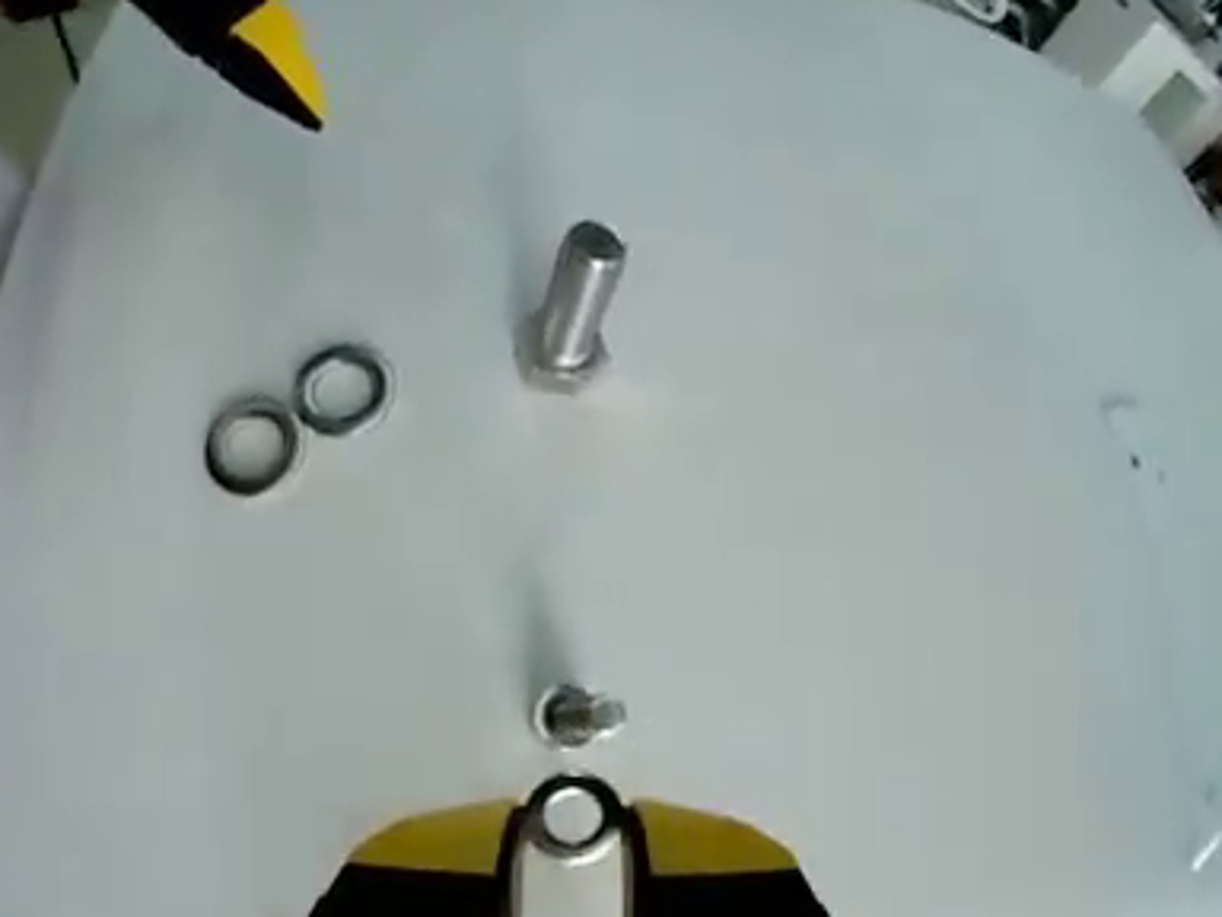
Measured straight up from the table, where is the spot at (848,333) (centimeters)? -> 0.0
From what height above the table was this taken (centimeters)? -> 21.2
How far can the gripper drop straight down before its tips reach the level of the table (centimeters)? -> 7.6
